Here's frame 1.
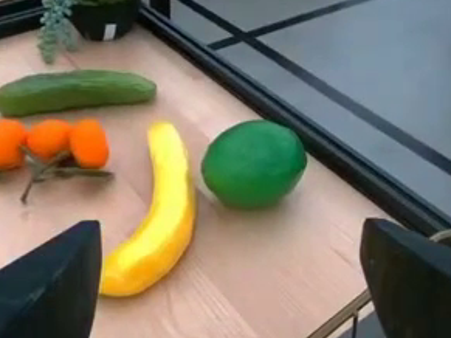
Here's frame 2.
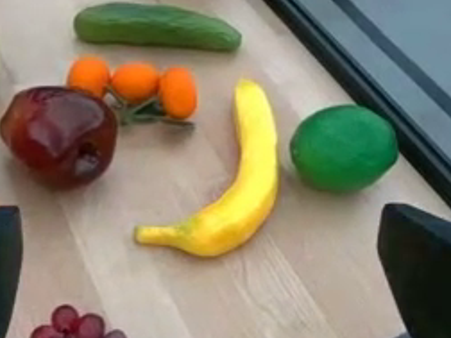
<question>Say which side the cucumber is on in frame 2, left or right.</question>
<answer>left</answer>
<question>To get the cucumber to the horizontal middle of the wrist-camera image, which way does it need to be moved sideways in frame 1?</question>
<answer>right</answer>
